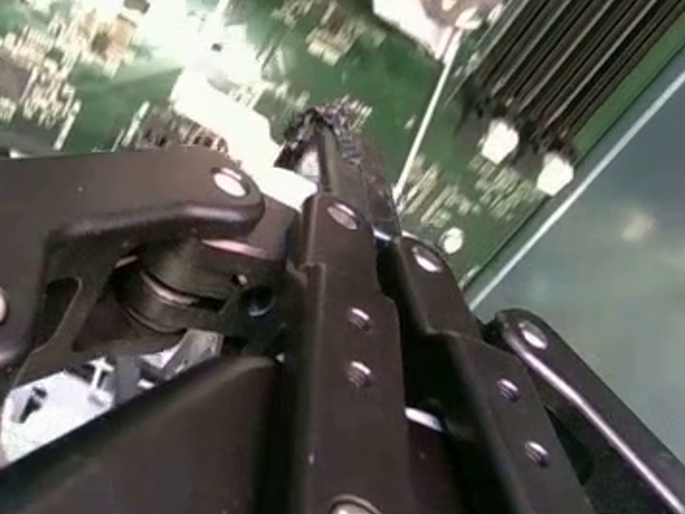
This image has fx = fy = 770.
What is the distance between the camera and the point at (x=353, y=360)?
~8.9 cm
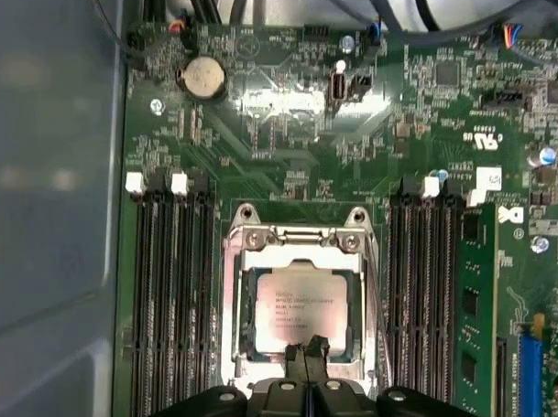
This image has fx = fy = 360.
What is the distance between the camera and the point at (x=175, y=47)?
~18.5 cm
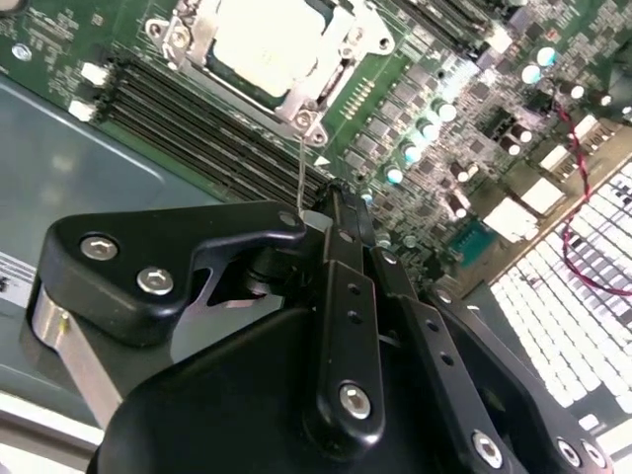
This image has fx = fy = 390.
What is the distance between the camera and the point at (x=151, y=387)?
~6.0 cm
